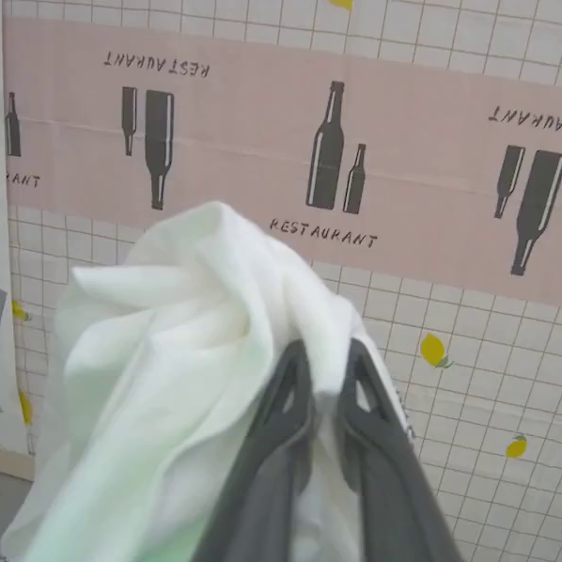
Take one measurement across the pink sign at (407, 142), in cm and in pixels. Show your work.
Physical size ≈ 29.2 cm
Opposite edges: (384, 270), (422, 67)
Size in pixels = √((422 − 384)² + (270 − 67)²) = 207 px
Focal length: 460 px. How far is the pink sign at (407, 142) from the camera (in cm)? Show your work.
Depth = focal length × physical size ÷ size in pixels = 460 × 29.2 ÷ 207 = 64.9 cm
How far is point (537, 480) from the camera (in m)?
0.80
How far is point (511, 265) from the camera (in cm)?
69.8
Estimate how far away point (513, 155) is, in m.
0.65
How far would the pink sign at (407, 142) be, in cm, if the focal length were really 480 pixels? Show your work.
Depth = focal length × physical size ÷ size in pixels = 480 × 29.2 ÷ 207 = 67.7 cm
